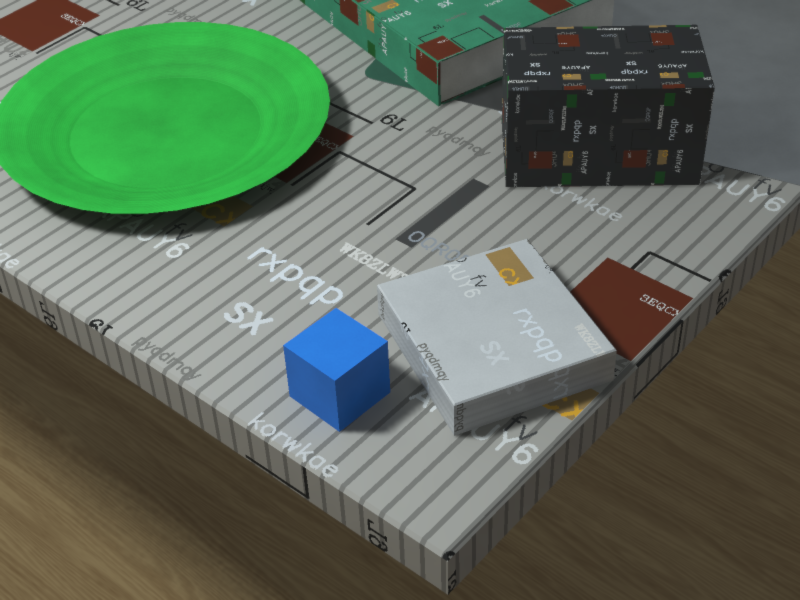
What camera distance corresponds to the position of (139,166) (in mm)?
820

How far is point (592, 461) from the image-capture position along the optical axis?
1523mm

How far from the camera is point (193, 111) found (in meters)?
0.863

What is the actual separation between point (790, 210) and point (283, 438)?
33.4 cm

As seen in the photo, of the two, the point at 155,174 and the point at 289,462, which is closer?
the point at 289,462

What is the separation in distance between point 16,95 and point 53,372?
2.795 feet

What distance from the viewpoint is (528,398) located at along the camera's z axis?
657 millimetres

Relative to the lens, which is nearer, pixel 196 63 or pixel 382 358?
pixel 382 358

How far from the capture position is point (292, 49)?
885 mm

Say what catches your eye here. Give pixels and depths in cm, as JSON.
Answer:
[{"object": "box", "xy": [605, 105], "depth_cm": 75.7}, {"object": "plate", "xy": [161, 117], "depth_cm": 85.9}]

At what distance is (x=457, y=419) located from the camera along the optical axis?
64.5cm

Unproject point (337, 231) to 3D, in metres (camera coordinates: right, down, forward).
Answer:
(-0.036, -0.040, 0.773)

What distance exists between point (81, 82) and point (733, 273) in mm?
441

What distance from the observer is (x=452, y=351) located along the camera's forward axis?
2.178 feet

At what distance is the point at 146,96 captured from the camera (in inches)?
34.55

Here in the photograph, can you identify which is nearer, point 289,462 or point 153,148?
point 289,462

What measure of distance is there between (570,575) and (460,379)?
32.02 inches

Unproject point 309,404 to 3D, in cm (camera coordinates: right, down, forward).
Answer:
(-4.5, 5.2, 66.5)
